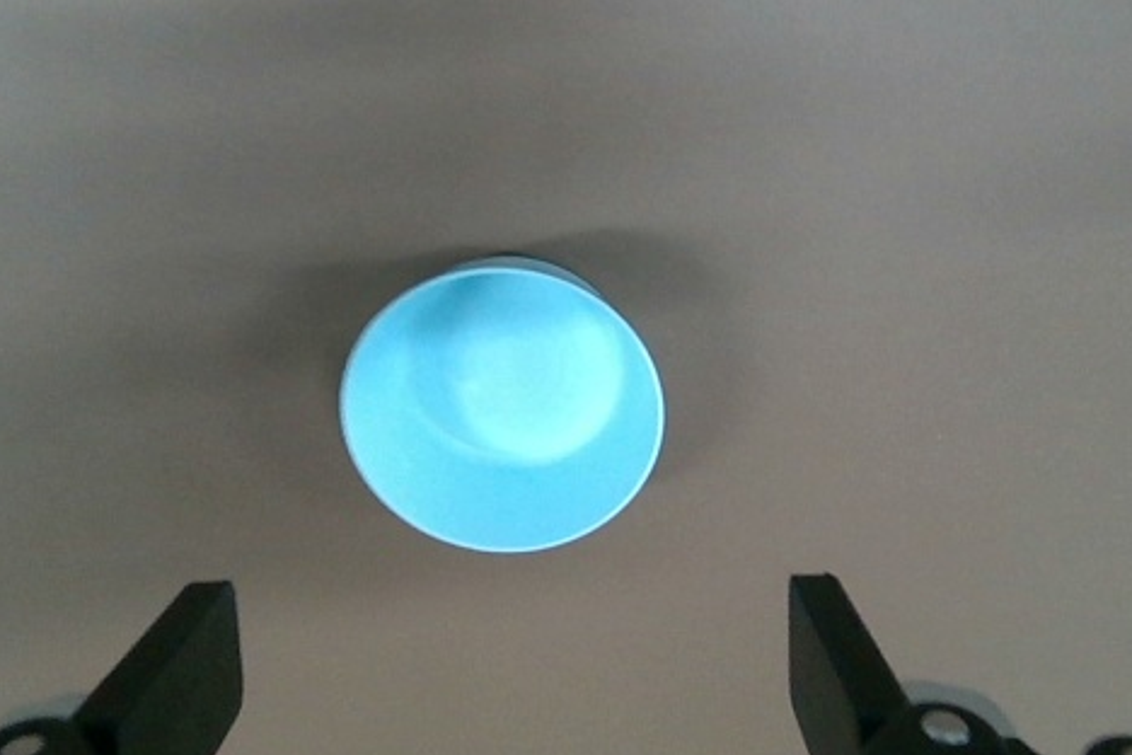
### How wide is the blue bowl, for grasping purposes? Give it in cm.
12.0 cm

